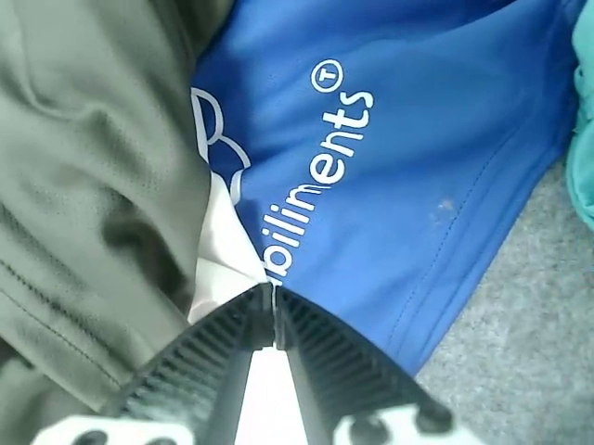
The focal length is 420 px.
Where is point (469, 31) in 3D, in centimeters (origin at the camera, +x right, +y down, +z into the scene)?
(5.9, -6.6, 14.4)

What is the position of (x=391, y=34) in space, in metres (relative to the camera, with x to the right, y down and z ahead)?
(0.035, -0.069, 0.153)

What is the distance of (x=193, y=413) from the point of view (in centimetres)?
7.9

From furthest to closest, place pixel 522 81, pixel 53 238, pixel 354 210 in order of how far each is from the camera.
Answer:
1. pixel 354 210
2. pixel 522 81
3. pixel 53 238

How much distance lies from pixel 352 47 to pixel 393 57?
0.016 meters

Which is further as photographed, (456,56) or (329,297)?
(329,297)

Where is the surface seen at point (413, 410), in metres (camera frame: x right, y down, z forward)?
(0.022, 0.035, 0.078)

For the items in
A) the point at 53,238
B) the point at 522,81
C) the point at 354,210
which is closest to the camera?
the point at 53,238

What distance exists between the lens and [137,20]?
116mm

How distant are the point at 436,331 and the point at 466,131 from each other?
0.301 feet

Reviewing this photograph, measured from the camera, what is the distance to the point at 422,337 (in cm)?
19.5

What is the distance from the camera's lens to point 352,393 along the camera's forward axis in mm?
85

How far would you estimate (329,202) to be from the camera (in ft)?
0.588

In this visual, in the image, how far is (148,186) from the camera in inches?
4.92

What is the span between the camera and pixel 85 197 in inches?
4.89

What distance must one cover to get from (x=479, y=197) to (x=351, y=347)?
4.11 inches

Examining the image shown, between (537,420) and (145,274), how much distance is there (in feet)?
0.652

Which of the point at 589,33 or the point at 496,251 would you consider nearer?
the point at 589,33

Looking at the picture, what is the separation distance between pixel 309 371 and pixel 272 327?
0.108 ft

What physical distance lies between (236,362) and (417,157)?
109 mm

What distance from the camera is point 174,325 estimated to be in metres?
0.153

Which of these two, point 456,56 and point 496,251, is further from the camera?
point 496,251

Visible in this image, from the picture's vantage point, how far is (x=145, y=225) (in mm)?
137
